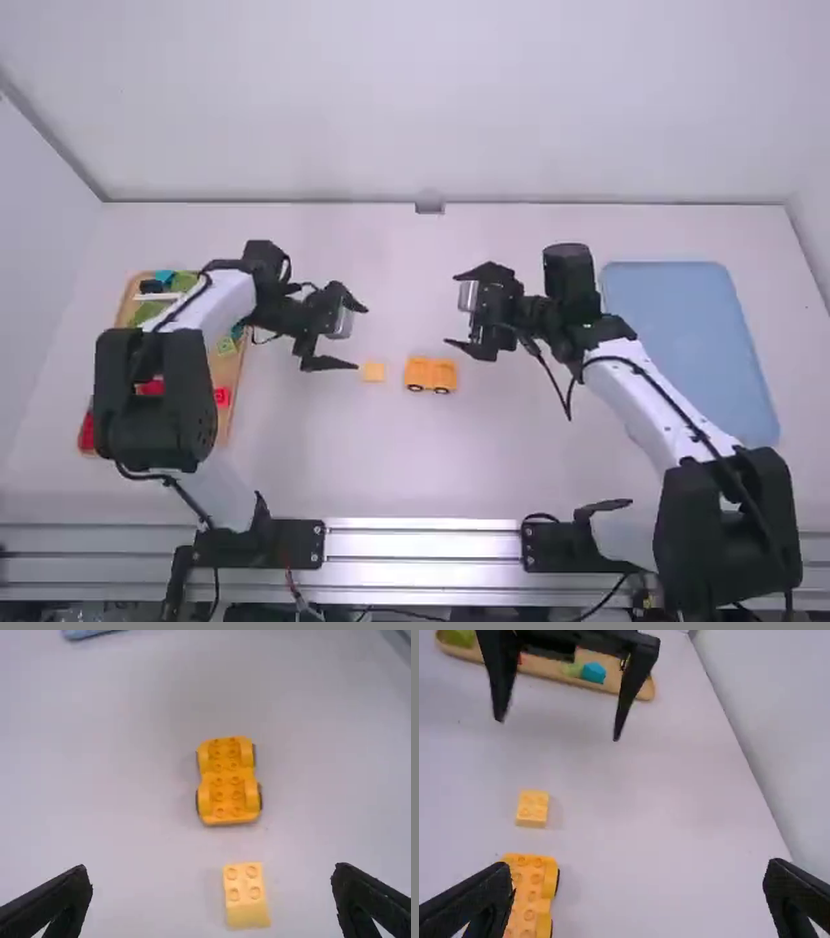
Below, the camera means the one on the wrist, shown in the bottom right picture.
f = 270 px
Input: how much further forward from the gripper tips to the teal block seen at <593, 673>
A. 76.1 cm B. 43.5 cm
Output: B
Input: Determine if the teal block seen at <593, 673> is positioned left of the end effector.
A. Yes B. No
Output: A
